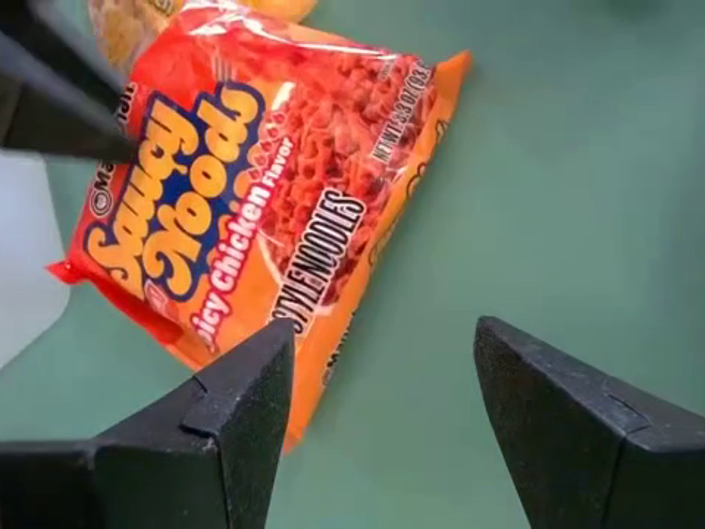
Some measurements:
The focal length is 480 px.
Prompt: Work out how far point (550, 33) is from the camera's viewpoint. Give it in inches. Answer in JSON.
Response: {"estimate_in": 6.4}

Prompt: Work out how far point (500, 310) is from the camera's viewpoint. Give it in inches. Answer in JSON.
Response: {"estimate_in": 6.1}

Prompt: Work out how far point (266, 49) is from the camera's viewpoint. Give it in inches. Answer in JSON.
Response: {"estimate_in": 6.3}

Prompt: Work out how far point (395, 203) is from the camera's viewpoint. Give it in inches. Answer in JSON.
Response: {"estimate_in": 6.1}

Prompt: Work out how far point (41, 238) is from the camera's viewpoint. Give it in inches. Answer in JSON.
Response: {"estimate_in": 10.8}

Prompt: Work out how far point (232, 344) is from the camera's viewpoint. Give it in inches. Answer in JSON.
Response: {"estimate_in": 6.3}

